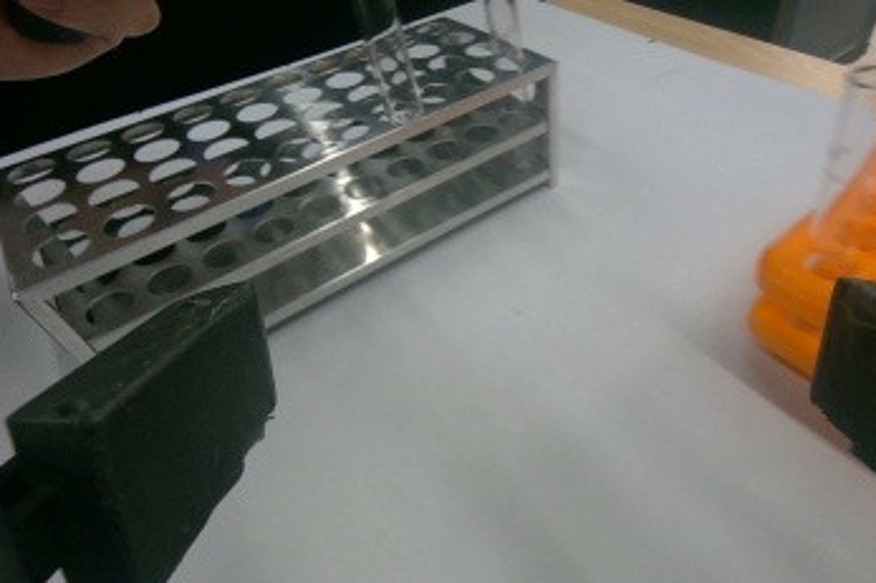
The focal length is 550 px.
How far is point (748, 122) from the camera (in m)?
0.36
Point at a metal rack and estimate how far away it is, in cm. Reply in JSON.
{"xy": [266, 188], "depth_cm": 21.6}
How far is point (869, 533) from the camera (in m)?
0.18
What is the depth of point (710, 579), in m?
0.17
